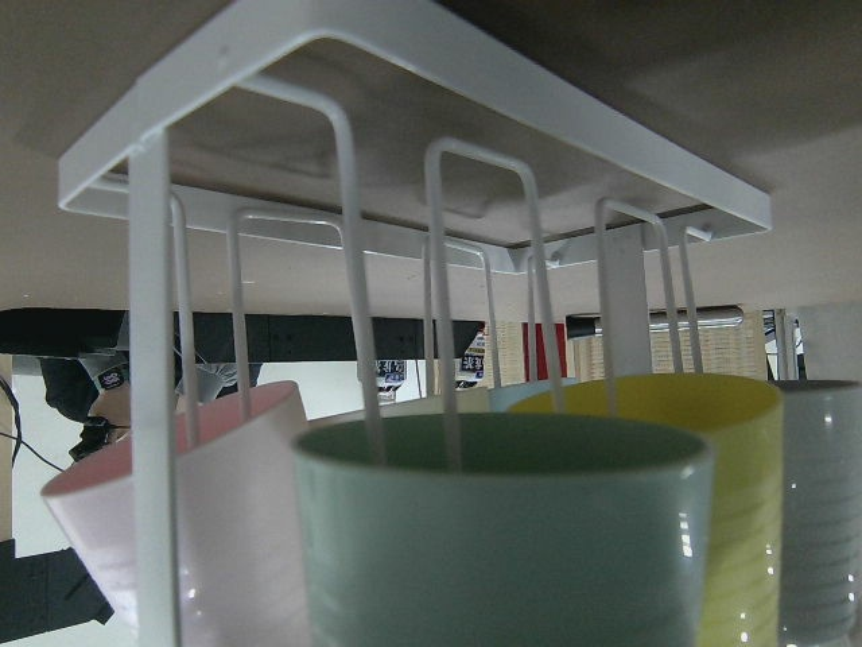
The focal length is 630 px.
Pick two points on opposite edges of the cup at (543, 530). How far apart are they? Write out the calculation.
Real span ≈ 6.3 cm
Edge pixels: (303, 530), (707, 530)
Span in pixels = 707 − 303 = 404 px
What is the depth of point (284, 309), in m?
0.577
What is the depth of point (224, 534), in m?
0.160
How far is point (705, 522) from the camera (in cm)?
9.8
